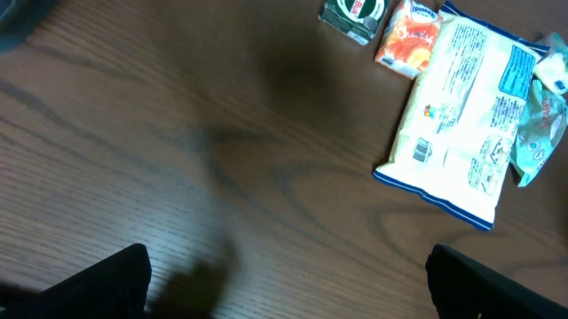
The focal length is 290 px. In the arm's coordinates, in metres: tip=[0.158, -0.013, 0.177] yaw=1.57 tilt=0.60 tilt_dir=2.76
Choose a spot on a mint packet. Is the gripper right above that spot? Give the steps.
Mint packet: pixel (543, 119)
Spot straight below the gripper: (235, 212)
Gap right in the image ≈ 0.352 m
Gap up in the image ≈ 0.108 m
Image right, in the arm's axes = (cos(yaw), sin(yaw)) = (cos(1.57), sin(1.57)) = (0.001, 1.000)
Image up, in the arm's axes = (-sin(yaw), cos(yaw)) = (-1.000, 0.001)
Move = gap right × image right + gap up × image up = 0.352 × (0.001, 1.000) + 0.108 × (-1.000, 0.001) = (-0.108, 0.352) m
Target = tip + move = (0.158, -0.013) + (-0.108, 0.352) = (0.050, 0.339) m
Distance to move = √((-0.108)² + 0.352²) = 0.368 m
Lined up (within 0.02 m)? 0.368 ≥ 0.02, so no
